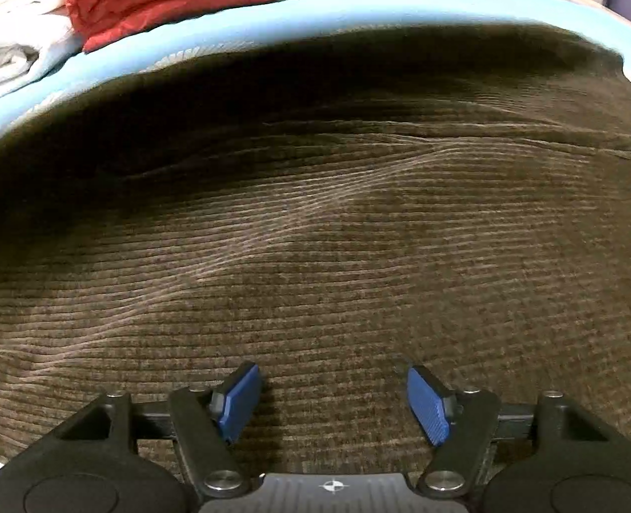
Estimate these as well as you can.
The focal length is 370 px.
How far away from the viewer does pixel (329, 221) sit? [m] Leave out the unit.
0.222
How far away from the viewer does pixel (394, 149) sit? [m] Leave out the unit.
0.269
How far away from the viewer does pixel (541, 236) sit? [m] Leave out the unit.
0.209
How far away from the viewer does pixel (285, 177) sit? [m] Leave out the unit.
0.265
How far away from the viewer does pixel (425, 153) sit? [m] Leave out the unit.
0.257
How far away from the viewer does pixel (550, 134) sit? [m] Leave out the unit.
0.268
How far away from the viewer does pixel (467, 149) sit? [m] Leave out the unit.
0.252
